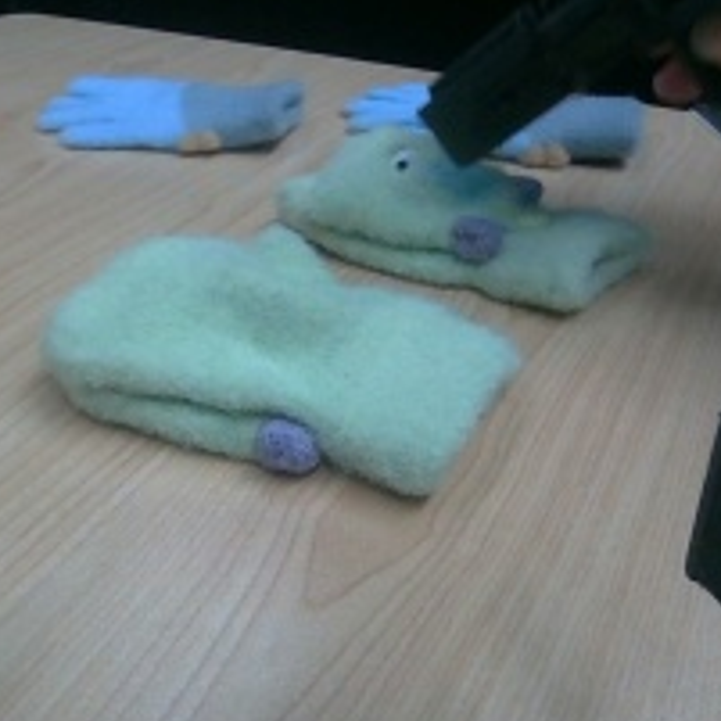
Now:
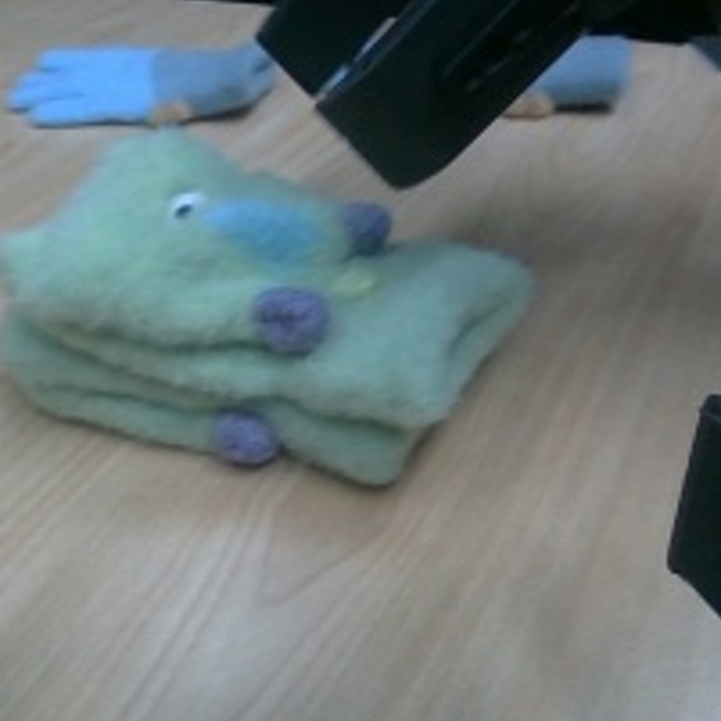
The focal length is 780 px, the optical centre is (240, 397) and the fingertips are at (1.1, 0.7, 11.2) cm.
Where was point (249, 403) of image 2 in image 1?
[294, 412]
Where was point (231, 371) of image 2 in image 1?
[279, 380]
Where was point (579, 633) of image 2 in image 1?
[618, 646]
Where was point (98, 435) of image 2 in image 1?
[140, 439]
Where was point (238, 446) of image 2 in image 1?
[284, 454]
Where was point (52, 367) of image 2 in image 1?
[99, 369]
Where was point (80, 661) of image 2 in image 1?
[127, 655]
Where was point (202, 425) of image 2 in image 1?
[247, 432]
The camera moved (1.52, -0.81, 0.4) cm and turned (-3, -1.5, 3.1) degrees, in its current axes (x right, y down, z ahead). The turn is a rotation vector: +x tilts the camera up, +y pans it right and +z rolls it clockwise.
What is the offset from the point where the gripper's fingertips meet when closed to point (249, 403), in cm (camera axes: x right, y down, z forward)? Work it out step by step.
In image 1: (294, 412)
Lens distortion: small
With the camera's turn undone = (294, 412) rotated by (3, 1.5, -3.1) degrees = (314, 368)
Shift in x = 314 − 249 = 65 px
Pixels from centre = 314 − 240 = 74 px
Depth = (focal length × move right − pixels from centre × move ahead) ÷ shift = (780 × 1.52 − 74 × 0.4) ÷ 65 = (1185.6 − 29.6) ÷ 65 = 1156 ÷ 65 = 17.8 cm
Right of the camera = (x − centre x) × depth ÷ focal length = (249 − 240) × 17.8 ÷ 780 = 0.2 cm
Down from the camera = (y − centre y) × depth ÷ focal length = (403 − 397) × 17.8 ÷ 780 = 0.1 cm
Offset = (right, down, depth) − fingertips = (0.2, 0.1, 17.8) − (1.1, 0.7, 11.2) = (-0.9, -0.6, 6.6) cm
Between the fingers? no
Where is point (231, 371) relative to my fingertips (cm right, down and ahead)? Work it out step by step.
In image 1: (279, 380)
Lens distortion: small
With the camera's turn undone = (279, 380) rotated by (3, 1.5, -3.1) degrees = (298, 336)
Shift in x = 298 − 231 = 67 px
Pixels from centre = 298 − 240 = 58 px
Depth = (focal length × move right − pixels from centre × move ahead) ÷ shift = (780 × 1.52 − 58 × 0.4) ÷ 67 = (1185.6 − 23.2) ÷ 67 = 1162.4 ÷ 67 = 17.3 cm
Right of the camera = (x − centre x) × depth ÷ focal length = (231 − 240) × 17.3 ÷ 780 = -0.2 cm
Down from the camera = (y − centre y) × depth ÷ focal length = (371 − 397) × 17.3 ÷ 780 = -0.6 cm
Offset = (right, down, depth) − fingertips = (-0.2, -0.6, 17.3) − (1.1, 0.7, 11.2) = (-1.3, -1.3, 6.1) cm
Between the fingers? no
